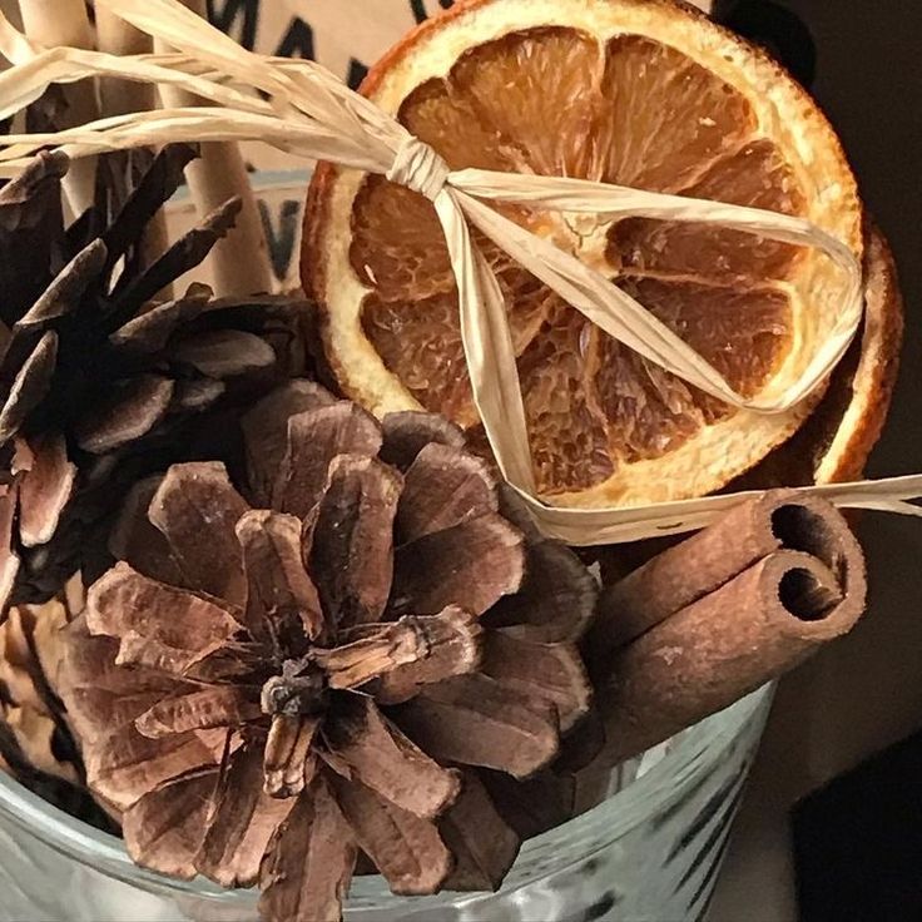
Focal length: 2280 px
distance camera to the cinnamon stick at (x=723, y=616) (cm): 26.2
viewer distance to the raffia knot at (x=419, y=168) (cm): 28.2
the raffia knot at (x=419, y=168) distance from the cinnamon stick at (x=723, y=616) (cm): 6.7
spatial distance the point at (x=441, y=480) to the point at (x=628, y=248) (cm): 5.6
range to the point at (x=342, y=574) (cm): 25.8
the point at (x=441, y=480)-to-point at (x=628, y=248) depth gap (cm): 4.1
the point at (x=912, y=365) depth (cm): 33.9
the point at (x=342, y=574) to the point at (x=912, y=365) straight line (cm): 11.8
